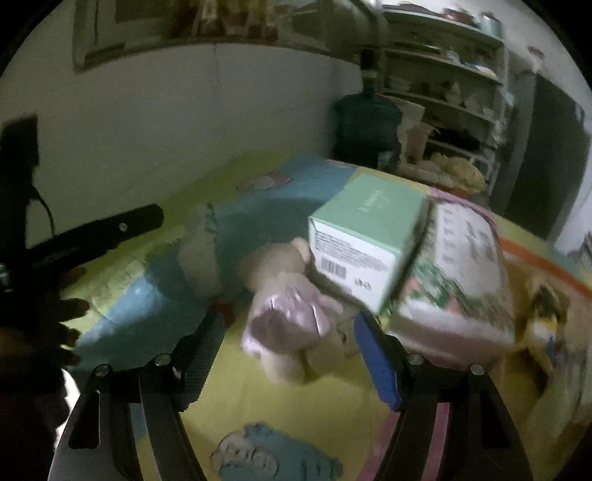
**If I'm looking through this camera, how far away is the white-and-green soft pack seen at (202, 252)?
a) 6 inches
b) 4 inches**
a

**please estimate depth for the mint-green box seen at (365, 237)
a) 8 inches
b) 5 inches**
b

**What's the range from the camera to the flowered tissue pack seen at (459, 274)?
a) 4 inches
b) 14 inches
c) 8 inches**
a

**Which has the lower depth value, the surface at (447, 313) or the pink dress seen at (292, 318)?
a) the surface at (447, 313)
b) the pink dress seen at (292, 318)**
a

